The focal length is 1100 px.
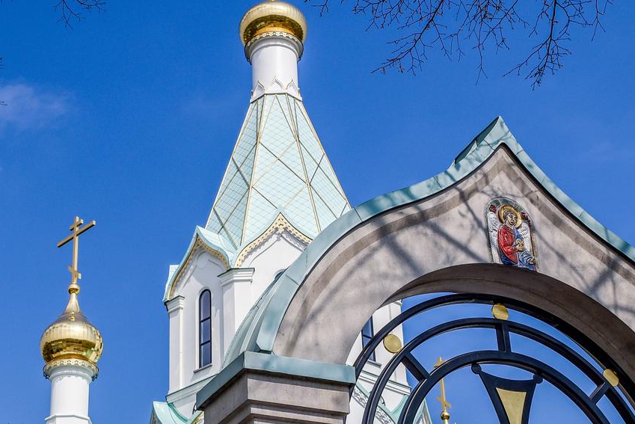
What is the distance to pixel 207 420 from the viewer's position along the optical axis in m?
5.89

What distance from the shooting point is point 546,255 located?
667 cm

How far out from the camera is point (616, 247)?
6892mm

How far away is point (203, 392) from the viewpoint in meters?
5.82

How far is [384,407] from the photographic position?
22414 mm

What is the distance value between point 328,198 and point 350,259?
1876 centimetres

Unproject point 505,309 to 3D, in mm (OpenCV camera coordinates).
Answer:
(1127, 587, 6663)

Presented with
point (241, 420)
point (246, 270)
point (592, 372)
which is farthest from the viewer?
point (246, 270)

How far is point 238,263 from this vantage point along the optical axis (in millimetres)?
23417

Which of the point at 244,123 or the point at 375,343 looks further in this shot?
the point at 244,123

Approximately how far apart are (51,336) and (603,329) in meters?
18.5

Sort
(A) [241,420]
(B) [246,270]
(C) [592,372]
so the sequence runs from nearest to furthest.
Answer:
1. (A) [241,420]
2. (C) [592,372]
3. (B) [246,270]

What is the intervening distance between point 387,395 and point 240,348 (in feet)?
60.3

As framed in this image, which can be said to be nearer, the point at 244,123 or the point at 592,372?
the point at 592,372

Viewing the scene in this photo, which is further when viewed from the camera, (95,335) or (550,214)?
(95,335)

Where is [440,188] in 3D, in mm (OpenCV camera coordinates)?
(701, -132, 6369)

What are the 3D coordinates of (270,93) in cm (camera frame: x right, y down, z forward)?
(-113, -279, 2634)

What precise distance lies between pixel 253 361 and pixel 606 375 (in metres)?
2.55

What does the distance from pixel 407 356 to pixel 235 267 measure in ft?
57.0

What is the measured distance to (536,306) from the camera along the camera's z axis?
22.2 feet

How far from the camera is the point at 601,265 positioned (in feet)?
22.4

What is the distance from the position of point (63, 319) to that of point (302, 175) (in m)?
6.20

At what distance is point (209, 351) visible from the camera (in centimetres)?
2407
